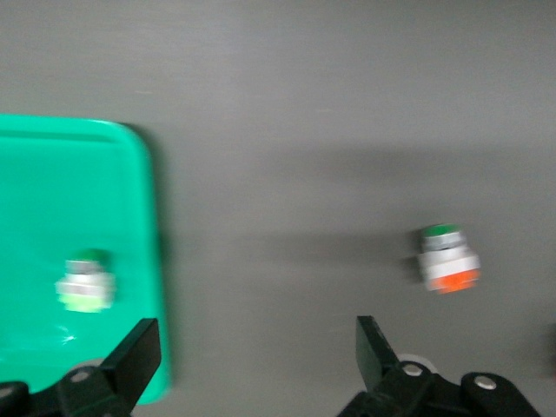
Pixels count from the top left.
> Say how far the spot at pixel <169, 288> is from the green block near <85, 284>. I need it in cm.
8.5 cm
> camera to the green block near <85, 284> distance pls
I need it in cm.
34.8 cm
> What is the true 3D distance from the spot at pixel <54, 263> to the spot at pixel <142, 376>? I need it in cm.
31.4 cm
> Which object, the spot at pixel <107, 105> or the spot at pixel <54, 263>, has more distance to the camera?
The spot at pixel <54, 263>
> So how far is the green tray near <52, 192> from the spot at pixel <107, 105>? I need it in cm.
11.2 cm
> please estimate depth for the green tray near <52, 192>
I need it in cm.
34.5 cm
